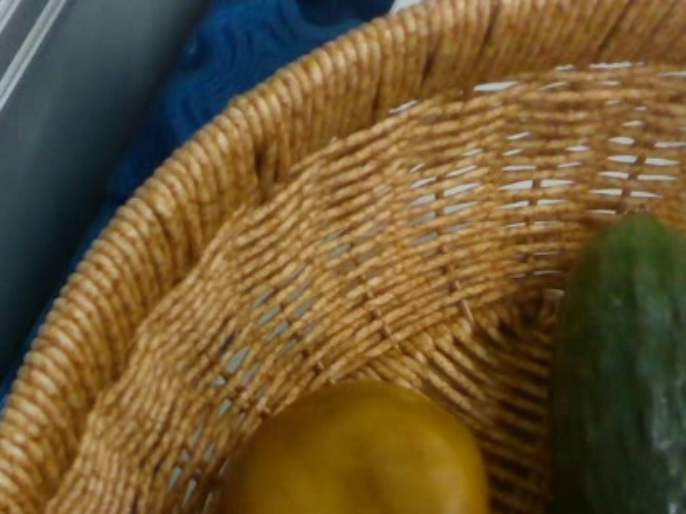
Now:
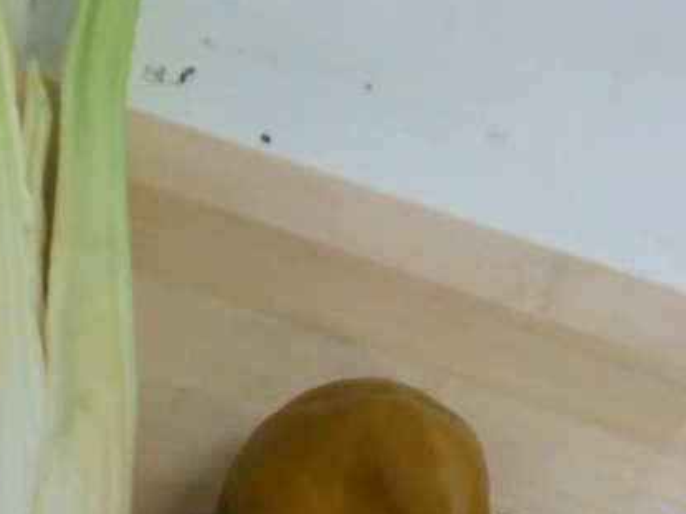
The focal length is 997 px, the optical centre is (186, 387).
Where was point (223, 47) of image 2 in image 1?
out of view
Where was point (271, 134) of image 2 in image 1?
out of view
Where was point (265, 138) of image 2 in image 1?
out of view
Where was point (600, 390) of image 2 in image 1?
out of view
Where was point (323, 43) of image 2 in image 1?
out of view
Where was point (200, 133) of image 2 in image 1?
out of view
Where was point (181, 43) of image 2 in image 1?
out of view
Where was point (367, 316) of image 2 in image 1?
out of view
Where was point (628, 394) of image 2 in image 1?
out of view
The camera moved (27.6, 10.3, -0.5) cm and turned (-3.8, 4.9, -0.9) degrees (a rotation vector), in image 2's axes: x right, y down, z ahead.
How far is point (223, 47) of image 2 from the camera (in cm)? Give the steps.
Match in image 1: out of view, so can't triangulate
Estimated depth ~ 28.3 cm
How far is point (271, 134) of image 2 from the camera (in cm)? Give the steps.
Match in image 1: out of view, so can't triangulate
Estimated depth ~ 27.5 cm
